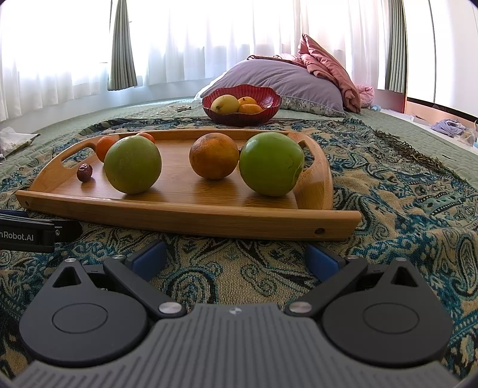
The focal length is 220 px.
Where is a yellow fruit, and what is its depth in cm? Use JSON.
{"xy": [224, 103], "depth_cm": 53.0}
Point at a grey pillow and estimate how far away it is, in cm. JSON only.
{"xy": [286, 78], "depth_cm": 86.6}
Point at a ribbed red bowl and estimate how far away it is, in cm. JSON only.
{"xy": [269, 101], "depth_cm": 60.6}
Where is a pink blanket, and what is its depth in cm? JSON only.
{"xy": [325, 66], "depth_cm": 91.0}
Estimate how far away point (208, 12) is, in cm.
128.2
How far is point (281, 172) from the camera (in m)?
0.180
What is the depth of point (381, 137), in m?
0.461
